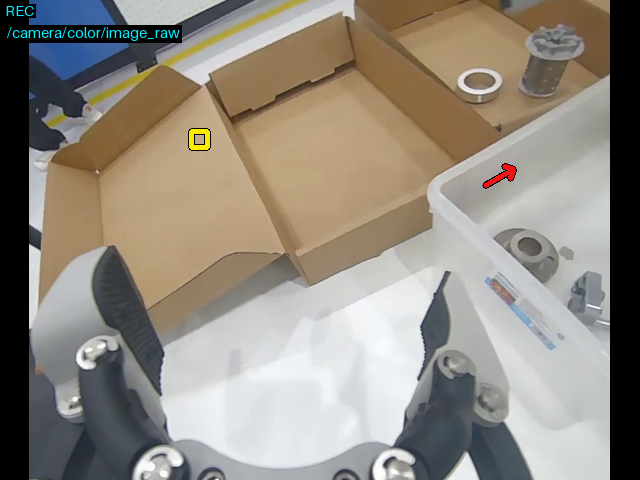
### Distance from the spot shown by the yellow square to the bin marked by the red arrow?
31.7 centimeters

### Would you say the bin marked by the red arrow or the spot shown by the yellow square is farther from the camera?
The spot shown by the yellow square is the farther one.

